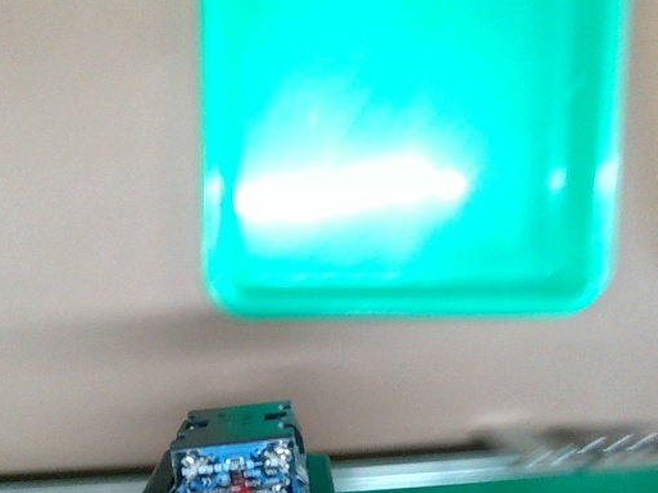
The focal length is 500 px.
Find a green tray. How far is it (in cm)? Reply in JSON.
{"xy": [413, 147], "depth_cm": 32.2}
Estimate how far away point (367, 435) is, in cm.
34.2
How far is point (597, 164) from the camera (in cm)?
30.6
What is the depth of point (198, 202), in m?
0.327
